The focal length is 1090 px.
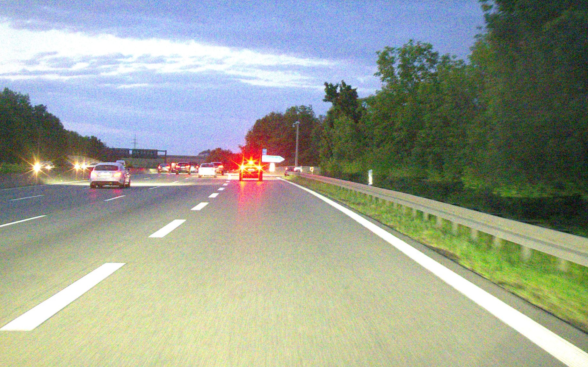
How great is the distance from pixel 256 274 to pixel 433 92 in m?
47.5

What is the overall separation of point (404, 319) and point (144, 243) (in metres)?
10.1

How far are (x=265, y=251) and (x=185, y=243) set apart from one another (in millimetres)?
2297

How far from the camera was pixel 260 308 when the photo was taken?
11.3m

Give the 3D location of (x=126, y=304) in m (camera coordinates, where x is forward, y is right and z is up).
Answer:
(11.59, -1.78, -1.28)

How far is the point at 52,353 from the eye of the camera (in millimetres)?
8600

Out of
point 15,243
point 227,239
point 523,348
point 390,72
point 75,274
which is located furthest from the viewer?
point 390,72

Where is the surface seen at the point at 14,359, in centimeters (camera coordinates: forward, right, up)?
(837, -214, -135)

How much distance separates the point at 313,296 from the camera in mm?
12511

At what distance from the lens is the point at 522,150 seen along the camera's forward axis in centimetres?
2495

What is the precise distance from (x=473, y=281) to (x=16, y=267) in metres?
6.42

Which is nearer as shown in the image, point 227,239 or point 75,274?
point 75,274

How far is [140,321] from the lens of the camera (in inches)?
409

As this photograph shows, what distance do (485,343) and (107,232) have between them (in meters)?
14.8

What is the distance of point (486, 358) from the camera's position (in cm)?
857

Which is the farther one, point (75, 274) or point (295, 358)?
point (75, 274)

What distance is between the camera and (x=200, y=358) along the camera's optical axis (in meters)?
8.51

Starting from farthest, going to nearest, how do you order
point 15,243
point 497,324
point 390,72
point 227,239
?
point 390,72 > point 227,239 > point 15,243 > point 497,324

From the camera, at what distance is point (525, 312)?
1120 centimetres

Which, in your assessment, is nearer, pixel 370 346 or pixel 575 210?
pixel 370 346

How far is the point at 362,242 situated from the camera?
20.6 m

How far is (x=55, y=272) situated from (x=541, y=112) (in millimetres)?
13254

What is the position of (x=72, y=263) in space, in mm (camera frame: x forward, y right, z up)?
(16083, -3259, -1174)
